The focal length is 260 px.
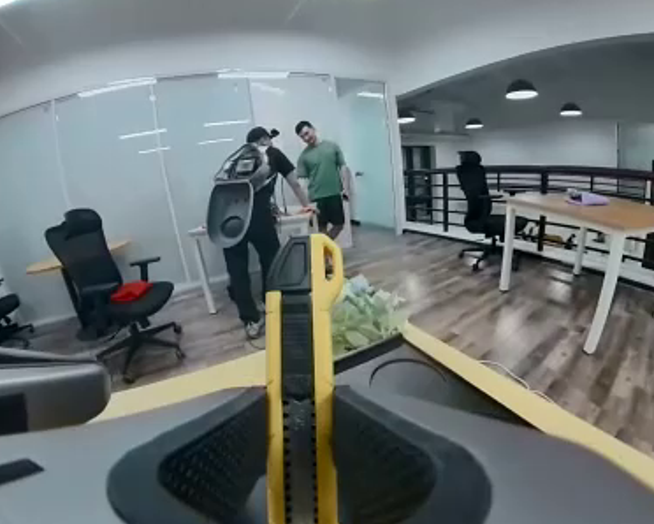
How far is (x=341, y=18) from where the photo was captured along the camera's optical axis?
3.01 meters

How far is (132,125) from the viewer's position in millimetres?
2247

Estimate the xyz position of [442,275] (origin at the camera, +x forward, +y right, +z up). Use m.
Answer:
(2.549, 1.134, -0.130)

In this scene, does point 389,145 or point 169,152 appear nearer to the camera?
point 169,152

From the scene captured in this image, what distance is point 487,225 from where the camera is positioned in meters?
2.54

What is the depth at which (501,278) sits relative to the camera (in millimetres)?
2043

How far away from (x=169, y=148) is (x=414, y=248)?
3.22 m

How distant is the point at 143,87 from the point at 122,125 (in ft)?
1.63

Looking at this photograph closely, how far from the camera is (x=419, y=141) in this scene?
5542 millimetres

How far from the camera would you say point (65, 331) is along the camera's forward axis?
1.98 metres

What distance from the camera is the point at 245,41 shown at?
2581mm

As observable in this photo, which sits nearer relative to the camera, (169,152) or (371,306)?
(371,306)

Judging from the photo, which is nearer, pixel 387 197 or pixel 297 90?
pixel 297 90

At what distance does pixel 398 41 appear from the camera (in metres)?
3.27

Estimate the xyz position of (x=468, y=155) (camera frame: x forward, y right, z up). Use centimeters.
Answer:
(259.5, 152.1, 111.9)

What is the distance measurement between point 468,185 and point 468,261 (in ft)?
2.71

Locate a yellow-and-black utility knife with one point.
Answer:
[303,410]

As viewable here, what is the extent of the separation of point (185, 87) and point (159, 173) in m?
1.04
